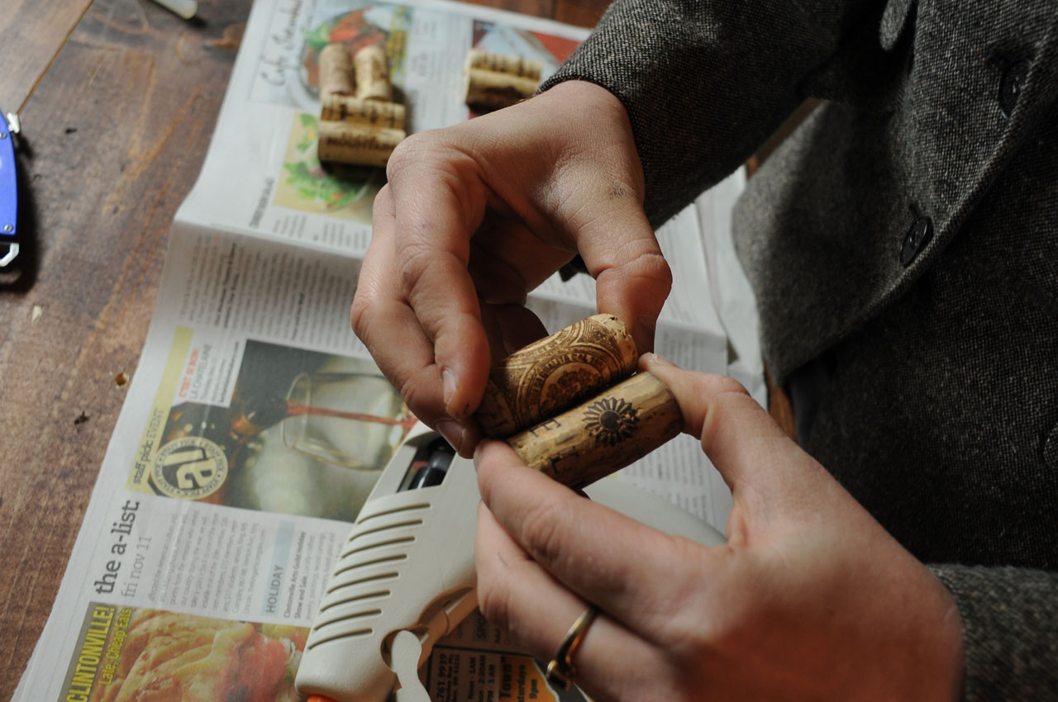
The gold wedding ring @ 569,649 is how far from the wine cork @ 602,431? 54 millimeters
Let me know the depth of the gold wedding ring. 216 millimeters
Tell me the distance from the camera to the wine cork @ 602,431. 240 millimeters
